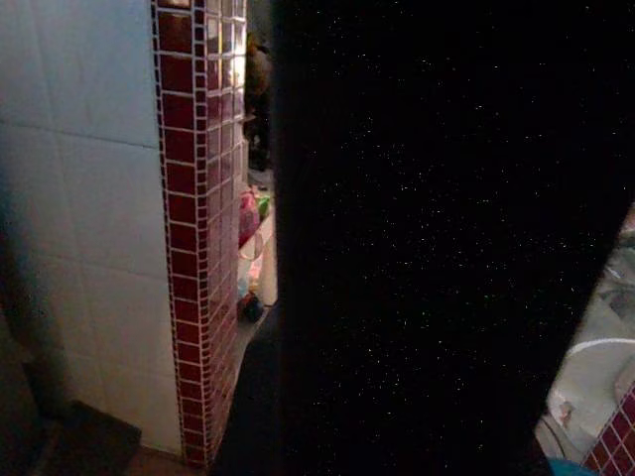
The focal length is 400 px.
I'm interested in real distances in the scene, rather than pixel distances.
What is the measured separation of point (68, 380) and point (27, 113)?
1.865 ft

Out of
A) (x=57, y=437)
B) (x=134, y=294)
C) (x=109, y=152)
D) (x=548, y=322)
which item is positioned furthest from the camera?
(x=57, y=437)

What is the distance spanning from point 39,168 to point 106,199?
118 mm

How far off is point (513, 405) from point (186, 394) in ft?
2.759

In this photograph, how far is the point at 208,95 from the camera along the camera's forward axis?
544mm

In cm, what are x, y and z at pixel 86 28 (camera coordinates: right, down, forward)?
(-29.6, -26.0, 52.1)

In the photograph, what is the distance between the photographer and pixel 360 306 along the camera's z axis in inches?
2.38

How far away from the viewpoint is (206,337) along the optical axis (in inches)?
28.60

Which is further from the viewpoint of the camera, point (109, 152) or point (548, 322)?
point (109, 152)

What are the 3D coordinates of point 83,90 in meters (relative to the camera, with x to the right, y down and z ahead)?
(-0.324, -0.195, 0.562)

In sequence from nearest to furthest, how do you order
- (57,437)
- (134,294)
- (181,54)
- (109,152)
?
(181,54) < (109,152) < (134,294) < (57,437)

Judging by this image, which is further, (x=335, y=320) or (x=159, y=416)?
(x=159, y=416)

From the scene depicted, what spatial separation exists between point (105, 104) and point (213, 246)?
25.8cm

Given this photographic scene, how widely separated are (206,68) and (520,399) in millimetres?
546

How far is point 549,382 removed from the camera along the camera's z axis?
0.063m

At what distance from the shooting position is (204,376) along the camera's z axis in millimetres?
768

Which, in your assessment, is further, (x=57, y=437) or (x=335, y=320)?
(x=57, y=437)

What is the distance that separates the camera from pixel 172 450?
89.9cm

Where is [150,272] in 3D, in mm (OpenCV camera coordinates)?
(-281, 68, 681)

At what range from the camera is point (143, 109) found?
0.552 m

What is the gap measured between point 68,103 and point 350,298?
65.7 cm

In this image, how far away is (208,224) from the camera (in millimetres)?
631

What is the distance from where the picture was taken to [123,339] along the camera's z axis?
771mm
